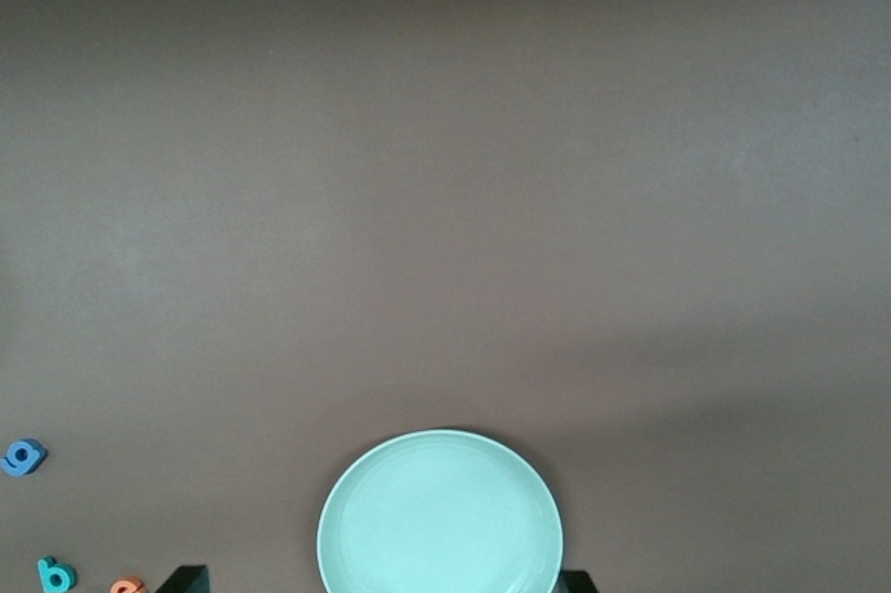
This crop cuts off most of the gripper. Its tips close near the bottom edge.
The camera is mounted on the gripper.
[INFO] forward gripper travel left to the blue plate seen at x=440, y=544: 32 cm
[INFO] the blue plate seen at x=440, y=544 left or right of hand: right
